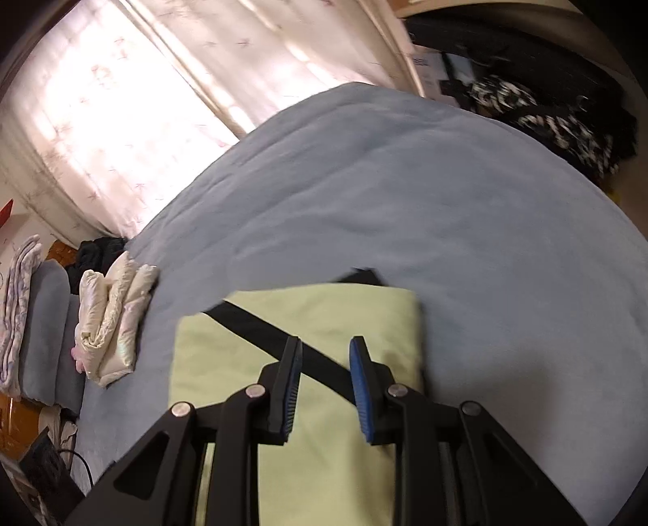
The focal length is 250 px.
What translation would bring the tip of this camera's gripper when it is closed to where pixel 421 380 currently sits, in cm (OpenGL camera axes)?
(6.8, -3.7, -2.8)

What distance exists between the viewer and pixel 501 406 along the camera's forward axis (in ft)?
0.400

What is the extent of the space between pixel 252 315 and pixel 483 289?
0.709 feet

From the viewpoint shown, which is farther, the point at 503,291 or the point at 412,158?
the point at 412,158

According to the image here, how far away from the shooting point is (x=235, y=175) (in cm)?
64.6

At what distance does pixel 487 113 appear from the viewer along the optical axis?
18.53 inches

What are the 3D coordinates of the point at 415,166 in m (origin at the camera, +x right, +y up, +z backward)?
(0.125, 0.153, -0.301)

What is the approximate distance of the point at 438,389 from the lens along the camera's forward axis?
0.505 feet

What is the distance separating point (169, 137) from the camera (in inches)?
34.30

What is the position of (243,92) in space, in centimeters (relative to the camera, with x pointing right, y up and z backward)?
(-35.2, 80.6, -80.9)

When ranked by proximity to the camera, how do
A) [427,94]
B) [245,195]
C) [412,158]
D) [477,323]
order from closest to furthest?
[477,323], [412,158], [245,195], [427,94]

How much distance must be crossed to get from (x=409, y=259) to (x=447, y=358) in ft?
0.340

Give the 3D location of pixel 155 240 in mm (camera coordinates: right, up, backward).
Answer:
(-609, 135, -736)

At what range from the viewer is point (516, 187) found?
20.2 cm

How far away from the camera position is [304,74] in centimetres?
79.0

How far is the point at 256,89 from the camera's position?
2.662ft

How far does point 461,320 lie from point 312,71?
111.2 cm

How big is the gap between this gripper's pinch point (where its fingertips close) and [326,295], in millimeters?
90

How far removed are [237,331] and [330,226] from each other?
0.575ft

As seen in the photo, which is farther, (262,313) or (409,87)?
(409,87)

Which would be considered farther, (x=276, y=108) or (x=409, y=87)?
(x=276, y=108)

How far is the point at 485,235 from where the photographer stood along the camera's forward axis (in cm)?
19.9

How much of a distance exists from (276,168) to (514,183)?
471 mm

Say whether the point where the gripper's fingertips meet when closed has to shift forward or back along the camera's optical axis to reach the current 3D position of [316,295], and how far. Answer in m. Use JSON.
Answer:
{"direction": "forward", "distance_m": 0.093}

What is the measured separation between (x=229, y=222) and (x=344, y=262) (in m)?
0.316

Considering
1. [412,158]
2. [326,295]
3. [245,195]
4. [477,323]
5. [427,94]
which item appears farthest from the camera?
[427,94]

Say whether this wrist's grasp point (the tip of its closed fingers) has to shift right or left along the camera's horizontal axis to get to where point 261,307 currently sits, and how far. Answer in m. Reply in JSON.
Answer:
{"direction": "left", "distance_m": 0.065}
